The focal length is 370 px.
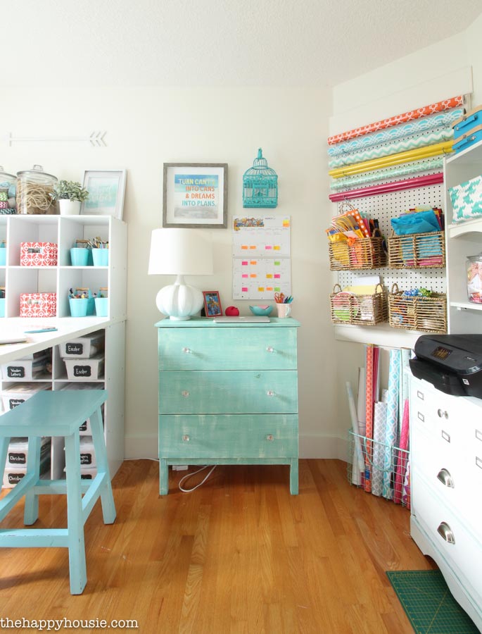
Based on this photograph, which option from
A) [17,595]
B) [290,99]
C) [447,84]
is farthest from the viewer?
[290,99]

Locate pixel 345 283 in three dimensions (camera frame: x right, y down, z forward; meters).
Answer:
(0.70, -0.22, 2.47)

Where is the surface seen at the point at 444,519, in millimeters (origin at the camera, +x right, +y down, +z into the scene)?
(761, 757, 1392)

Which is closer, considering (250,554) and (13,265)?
(250,554)

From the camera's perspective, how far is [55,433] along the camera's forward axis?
1419 millimetres

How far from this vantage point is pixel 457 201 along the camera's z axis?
1636 mm

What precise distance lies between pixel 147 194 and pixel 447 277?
6.25 ft

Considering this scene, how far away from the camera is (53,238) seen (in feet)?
8.25

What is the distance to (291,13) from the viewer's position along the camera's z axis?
73.4 inches

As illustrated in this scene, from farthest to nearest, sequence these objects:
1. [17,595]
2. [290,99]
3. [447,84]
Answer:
[290,99], [447,84], [17,595]

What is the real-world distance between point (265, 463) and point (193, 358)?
0.71m

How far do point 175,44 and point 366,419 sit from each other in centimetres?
241

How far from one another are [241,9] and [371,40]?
2.48 feet

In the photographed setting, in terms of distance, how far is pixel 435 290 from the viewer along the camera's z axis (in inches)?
81.5

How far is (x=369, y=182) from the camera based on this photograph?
2328 millimetres

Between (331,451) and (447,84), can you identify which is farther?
(331,451)

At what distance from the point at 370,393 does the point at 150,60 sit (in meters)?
2.38

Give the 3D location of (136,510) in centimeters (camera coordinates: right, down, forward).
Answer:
(-54, 101, 194)

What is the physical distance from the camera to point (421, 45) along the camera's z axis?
2.12m

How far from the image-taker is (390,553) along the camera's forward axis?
5.25ft

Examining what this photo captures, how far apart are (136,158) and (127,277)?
811 millimetres

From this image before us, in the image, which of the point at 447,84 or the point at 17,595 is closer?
the point at 17,595

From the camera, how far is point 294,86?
2.52 metres
